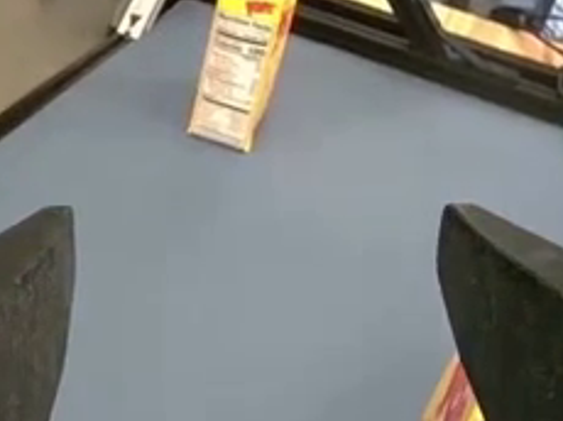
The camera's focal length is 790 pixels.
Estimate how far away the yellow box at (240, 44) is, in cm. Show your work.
Physical size ≈ 4.8 cm
Edges: (211, 36), (282, 55)
Apparent size = √((282 - 211)² + (55 - 36)²) = 73 px
Distance from the camera = focal length · physical size / apparent size = 790 · 4.8 / 73 = 51.9 cm
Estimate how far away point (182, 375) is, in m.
0.38
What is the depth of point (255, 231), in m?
0.48
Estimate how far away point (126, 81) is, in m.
0.60
